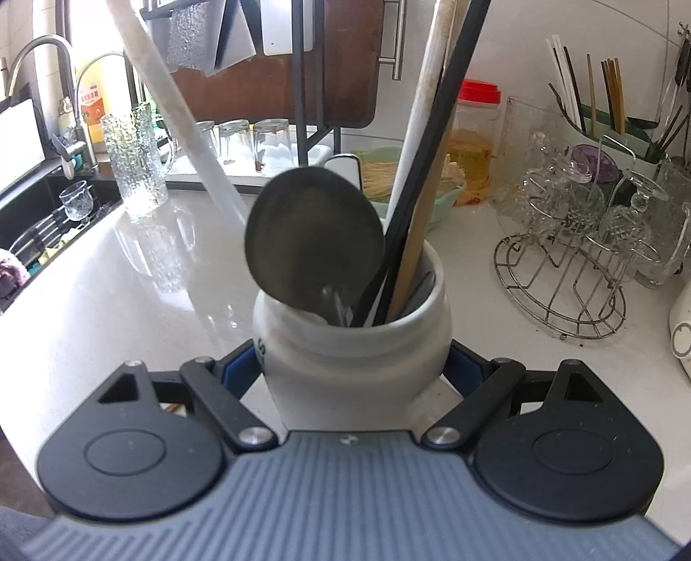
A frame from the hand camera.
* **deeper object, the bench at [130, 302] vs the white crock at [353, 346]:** The bench
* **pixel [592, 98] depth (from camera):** 29.3 cm
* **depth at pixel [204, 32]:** 29.3 cm
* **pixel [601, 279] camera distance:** 27.8 cm
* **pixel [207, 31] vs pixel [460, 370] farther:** Pixel [207, 31]
